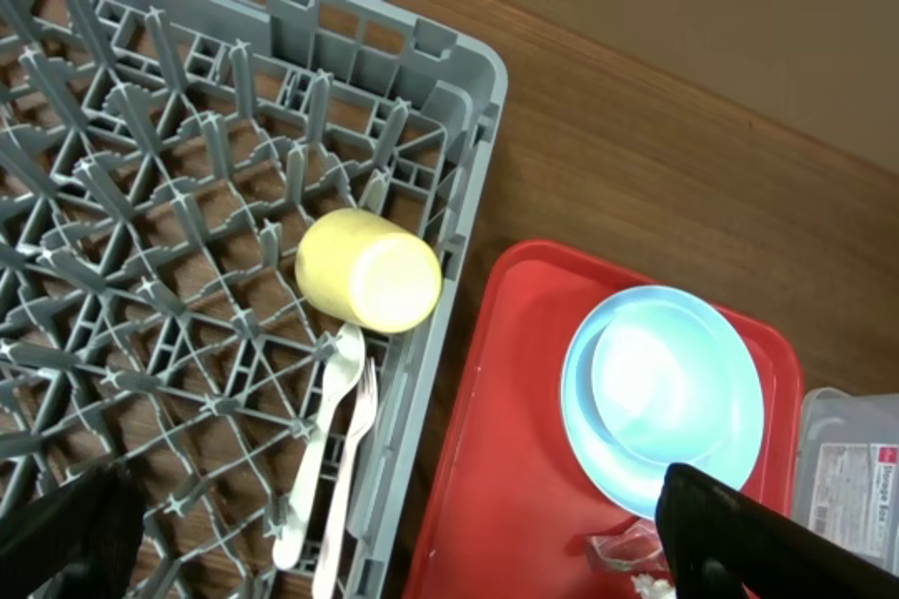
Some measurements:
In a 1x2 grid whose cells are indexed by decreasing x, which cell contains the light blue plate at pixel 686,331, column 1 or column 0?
column 0
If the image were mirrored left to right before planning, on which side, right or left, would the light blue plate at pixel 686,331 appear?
left
